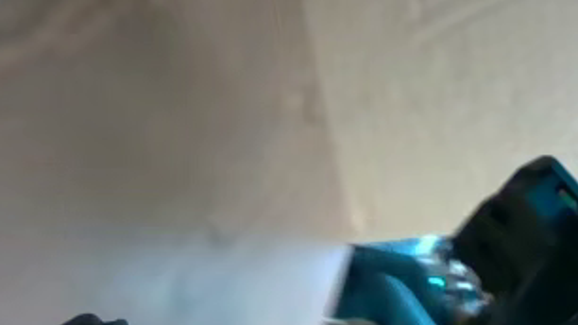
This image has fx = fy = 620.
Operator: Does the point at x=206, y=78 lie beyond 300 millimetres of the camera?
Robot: Yes.
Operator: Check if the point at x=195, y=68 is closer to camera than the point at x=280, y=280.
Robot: Yes.
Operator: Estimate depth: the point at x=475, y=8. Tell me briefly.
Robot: The point at x=475, y=8 sits about 774 millimetres away.
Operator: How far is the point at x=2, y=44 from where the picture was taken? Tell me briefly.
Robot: It's roughly 333 millimetres from the lens.
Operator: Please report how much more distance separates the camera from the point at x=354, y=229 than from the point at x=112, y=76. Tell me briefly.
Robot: The point at x=354, y=229 is 568 millimetres farther back.
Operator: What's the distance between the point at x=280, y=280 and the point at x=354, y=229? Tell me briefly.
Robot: roughly 336 millimetres
